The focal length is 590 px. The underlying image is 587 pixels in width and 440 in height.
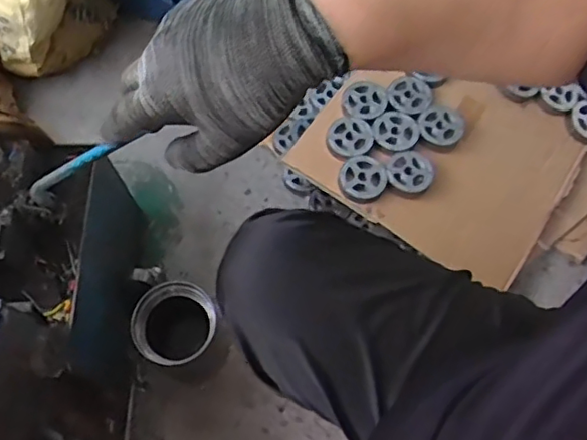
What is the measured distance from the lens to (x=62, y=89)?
123.2 centimetres

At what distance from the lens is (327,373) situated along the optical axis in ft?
1.792

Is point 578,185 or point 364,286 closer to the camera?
point 364,286

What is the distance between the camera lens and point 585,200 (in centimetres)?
110.8

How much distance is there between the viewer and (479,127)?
1049 mm

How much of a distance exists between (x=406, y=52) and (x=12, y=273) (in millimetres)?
592

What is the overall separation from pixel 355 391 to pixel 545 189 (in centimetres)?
72.2

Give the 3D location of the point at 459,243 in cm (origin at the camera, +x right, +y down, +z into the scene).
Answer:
(30.0, 4.3, 107.1)

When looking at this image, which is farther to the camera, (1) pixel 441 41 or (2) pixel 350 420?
(2) pixel 350 420

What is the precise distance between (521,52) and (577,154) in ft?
2.602

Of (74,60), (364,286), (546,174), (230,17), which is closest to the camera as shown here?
(230,17)

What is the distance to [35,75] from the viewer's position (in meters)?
1.173

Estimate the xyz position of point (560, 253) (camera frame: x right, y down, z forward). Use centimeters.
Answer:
(48.4, 6.1, 108.0)

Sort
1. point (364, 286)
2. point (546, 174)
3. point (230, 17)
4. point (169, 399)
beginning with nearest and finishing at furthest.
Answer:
point (230, 17), point (364, 286), point (169, 399), point (546, 174)

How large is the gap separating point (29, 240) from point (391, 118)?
2.012 ft

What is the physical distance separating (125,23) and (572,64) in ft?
3.928

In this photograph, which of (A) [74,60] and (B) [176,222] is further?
(A) [74,60]

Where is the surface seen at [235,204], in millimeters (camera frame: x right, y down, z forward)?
(-110, -30, 1130)

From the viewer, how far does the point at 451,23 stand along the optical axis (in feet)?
1.237

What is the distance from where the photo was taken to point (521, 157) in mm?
1084

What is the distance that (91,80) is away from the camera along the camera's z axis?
1243 mm

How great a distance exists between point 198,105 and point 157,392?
740 millimetres

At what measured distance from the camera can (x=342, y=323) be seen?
1.749ft
